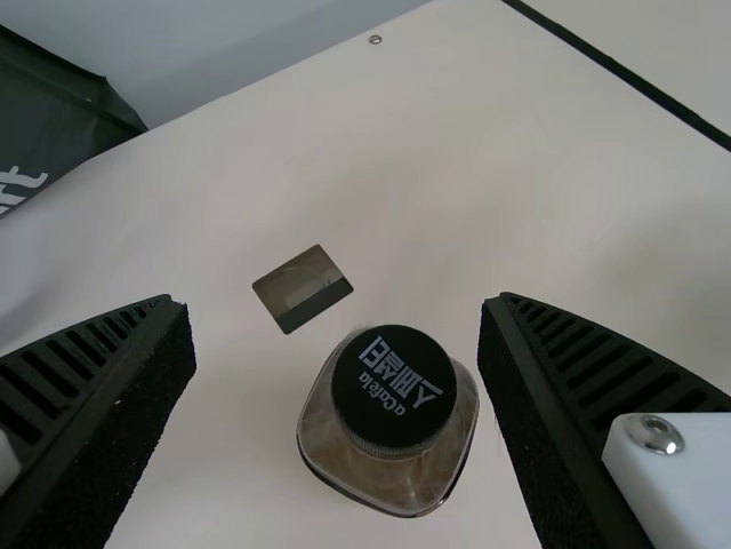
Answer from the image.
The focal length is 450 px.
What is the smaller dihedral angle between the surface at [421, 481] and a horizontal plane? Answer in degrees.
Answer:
49°
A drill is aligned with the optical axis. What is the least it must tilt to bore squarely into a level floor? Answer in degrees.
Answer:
27°
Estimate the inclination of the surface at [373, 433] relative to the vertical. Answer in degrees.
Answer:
88°
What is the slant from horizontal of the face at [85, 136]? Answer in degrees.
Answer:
86°
